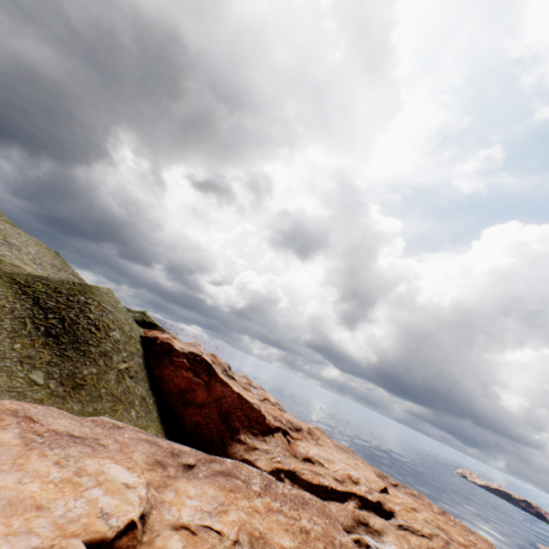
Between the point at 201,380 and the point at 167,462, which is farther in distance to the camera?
the point at 201,380

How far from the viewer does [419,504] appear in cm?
5106

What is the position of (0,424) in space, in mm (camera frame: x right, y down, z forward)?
(-17129, 9356, 17156)

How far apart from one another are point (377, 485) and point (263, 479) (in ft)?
100

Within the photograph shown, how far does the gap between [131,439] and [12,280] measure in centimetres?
2560

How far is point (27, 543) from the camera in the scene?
11.8m

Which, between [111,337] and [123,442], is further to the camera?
[111,337]

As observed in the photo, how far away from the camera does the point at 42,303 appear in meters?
31.5

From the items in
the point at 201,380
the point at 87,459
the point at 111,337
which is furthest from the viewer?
the point at 201,380

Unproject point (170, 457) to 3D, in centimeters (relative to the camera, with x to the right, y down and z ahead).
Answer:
(-901, 1582, 2372)

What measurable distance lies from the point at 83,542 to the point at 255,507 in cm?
1343

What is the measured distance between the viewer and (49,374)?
2538cm

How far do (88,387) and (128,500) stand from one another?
583 inches

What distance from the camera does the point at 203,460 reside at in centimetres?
2514

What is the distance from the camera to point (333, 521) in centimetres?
2419

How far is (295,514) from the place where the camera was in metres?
23.3

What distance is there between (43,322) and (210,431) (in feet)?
77.2

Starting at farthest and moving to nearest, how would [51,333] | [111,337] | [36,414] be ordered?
[111,337] > [51,333] > [36,414]

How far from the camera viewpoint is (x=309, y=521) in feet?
75.7

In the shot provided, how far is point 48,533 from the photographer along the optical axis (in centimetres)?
1255

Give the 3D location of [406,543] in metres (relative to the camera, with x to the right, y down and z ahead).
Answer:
(12.62, 25.78, 26.31)

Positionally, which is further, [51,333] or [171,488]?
[51,333]

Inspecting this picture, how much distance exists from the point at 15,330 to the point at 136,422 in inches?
588
